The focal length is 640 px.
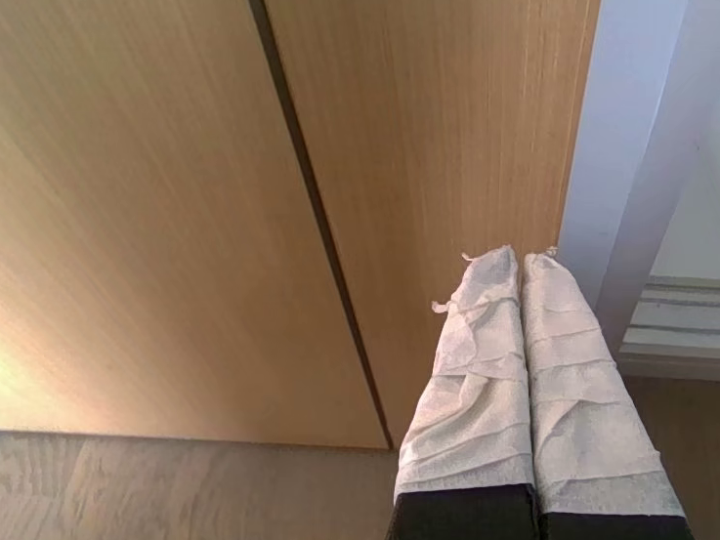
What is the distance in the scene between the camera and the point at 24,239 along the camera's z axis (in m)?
0.500

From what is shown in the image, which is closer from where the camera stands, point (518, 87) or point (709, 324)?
point (518, 87)

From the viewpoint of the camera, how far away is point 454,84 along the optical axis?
32.2 cm

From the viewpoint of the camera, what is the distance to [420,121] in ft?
1.134

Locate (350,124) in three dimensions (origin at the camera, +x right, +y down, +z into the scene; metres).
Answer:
(-0.004, -0.079, 0.356)

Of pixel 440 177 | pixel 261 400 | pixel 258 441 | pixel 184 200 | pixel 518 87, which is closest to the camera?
pixel 518 87

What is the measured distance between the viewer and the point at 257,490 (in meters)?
0.787

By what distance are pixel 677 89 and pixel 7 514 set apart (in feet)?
2.861

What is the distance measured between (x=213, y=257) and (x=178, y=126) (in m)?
0.125

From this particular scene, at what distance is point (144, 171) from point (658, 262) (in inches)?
26.18

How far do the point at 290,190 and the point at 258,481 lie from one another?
19.75 inches

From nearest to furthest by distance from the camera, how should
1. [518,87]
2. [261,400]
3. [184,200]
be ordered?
[518,87], [184,200], [261,400]

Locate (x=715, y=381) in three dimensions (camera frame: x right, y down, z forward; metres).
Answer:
(0.466, 0.146, 0.773)

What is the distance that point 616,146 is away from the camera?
470mm

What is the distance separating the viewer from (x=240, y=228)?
447mm

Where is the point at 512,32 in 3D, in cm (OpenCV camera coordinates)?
(7.1, -11.0, 29.3)

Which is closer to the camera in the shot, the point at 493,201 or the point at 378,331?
the point at 493,201

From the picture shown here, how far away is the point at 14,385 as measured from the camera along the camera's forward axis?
74.7cm

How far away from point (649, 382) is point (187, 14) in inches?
27.95

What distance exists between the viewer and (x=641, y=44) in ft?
1.299

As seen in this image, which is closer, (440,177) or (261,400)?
(440,177)

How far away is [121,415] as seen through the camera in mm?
780

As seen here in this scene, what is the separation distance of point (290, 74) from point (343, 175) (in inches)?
2.83
